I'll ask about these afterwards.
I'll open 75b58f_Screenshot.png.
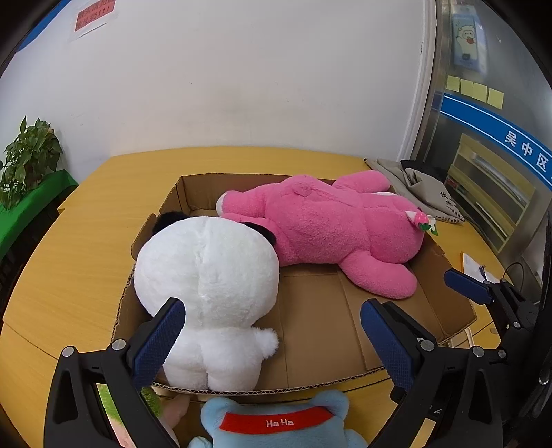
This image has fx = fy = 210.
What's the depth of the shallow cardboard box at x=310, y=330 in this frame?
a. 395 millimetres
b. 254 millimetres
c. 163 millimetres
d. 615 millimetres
b

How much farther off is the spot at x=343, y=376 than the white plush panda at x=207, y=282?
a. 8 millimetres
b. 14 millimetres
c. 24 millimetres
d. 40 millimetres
d

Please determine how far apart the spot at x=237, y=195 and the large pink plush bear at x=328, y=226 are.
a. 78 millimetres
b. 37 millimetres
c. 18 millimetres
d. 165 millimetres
d

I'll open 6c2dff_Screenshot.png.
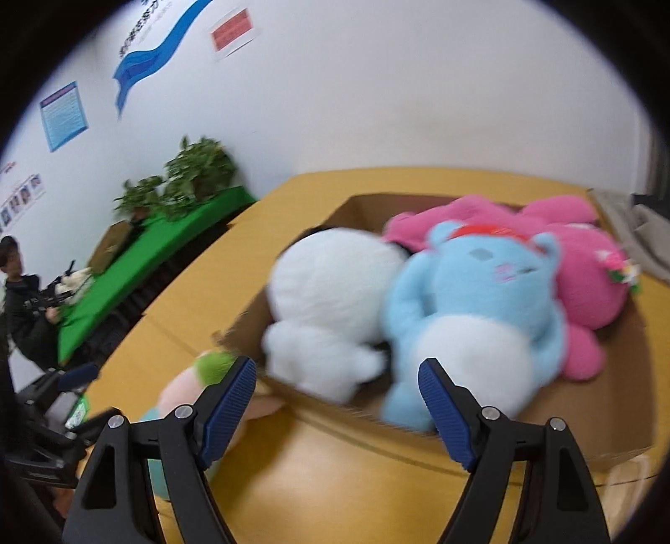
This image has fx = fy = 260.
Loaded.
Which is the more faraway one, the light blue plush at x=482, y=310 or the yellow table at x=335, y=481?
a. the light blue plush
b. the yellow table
b

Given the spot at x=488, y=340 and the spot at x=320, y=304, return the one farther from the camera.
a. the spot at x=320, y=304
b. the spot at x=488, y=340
a

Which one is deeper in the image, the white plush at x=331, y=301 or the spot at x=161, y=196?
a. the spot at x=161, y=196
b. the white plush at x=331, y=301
a

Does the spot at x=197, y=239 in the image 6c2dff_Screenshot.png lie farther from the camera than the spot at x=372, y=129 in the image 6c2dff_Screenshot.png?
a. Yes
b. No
a

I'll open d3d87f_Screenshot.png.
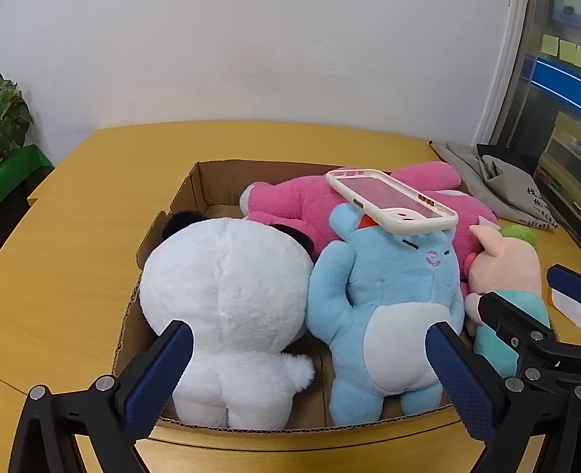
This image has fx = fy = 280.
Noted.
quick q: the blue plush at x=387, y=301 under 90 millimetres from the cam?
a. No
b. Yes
a

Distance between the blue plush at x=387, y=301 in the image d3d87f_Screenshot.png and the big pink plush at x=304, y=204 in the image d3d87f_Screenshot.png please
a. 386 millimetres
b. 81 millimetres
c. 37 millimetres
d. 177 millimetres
d

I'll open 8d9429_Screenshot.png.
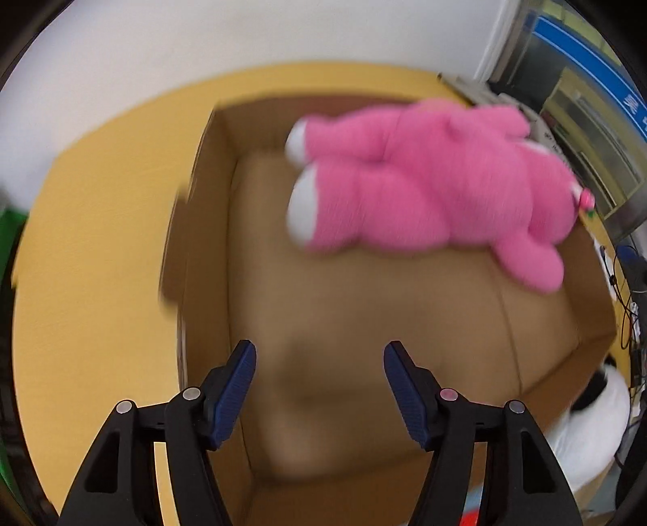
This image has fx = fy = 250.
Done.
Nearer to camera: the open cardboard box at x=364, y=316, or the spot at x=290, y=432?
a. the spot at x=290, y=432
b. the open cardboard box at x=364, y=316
a

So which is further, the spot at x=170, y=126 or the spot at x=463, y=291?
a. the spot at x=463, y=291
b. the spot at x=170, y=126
b

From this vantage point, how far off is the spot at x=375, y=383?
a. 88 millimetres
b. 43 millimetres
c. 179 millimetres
c

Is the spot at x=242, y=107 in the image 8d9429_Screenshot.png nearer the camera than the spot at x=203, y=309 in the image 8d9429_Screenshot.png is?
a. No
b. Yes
a

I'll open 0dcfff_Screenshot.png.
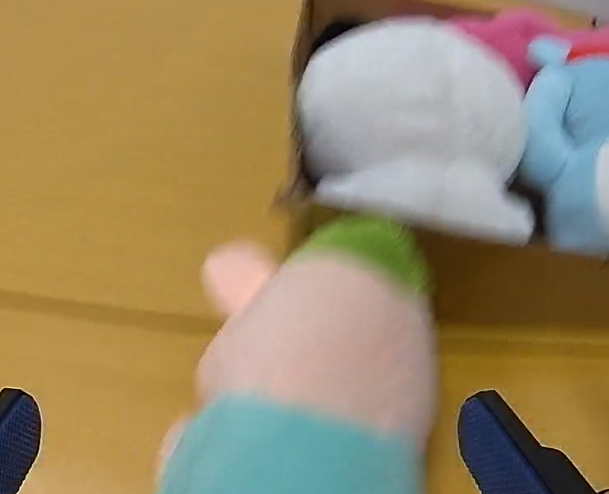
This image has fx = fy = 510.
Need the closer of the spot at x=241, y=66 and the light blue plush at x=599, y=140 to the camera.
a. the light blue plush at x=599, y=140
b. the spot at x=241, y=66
a

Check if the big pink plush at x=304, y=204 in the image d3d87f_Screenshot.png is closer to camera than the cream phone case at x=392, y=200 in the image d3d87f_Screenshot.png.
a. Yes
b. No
b

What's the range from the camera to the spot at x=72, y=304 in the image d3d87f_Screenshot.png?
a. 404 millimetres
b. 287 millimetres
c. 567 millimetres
b

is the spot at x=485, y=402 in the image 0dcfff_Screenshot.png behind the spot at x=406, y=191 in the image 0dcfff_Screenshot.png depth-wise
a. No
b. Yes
a

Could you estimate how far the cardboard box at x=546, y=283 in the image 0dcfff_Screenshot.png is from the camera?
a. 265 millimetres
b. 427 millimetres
a

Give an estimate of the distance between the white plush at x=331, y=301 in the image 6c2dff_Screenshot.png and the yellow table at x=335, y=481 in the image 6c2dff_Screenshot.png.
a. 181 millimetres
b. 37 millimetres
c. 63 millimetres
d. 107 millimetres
a

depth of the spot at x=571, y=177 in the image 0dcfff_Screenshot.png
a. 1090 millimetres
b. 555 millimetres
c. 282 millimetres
c

